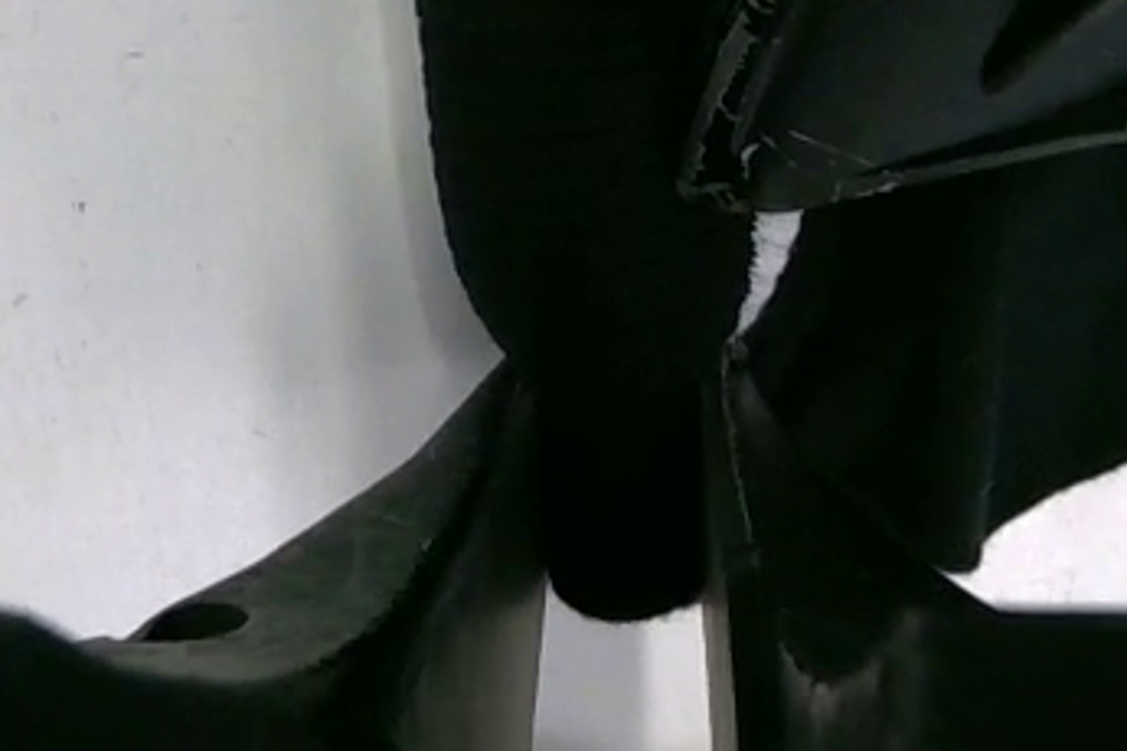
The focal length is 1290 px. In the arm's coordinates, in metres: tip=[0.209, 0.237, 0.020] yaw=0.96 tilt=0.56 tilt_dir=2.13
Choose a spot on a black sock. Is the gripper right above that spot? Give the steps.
Black sock: at (583, 262)
Going straight down, the gripper lands at: (624, 378)
Offset right in the picture ≈ -0.006 m
Offset up in the picture ≈ 0.019 m
Picture right, in the arm's axes = (cos(yaw), sin(yaw)) = (cos(0.96), sin(0.96)) = (0.574, 0.819)
Picture up, in the arm's axes = (-sin(yaw), cos(yaw)) = (-0.819, 0.574)
Move = offset right · picture right + offset up · picture up = -0.006 · (0.574, 0.819) + 0.019 · (-0.819, 0.574) = (-0.019, 0.006) m
Goal = tip + move = (0.209, 0.237) + (-0.019, 0.006) = (0.190, 0.243) m
Length of the move = √((-0.019)² + 0.006²) = 0.01992 m
Lined up (within 0.02 m)? 0.01992 < 0.02, so yes
